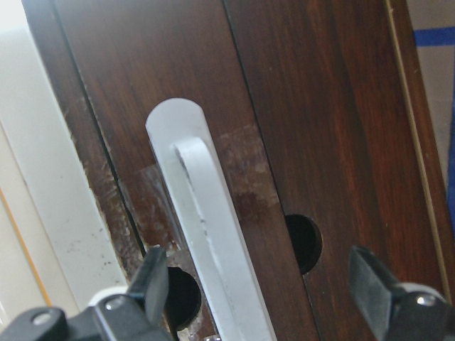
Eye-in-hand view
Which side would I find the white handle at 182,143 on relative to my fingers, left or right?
Left.

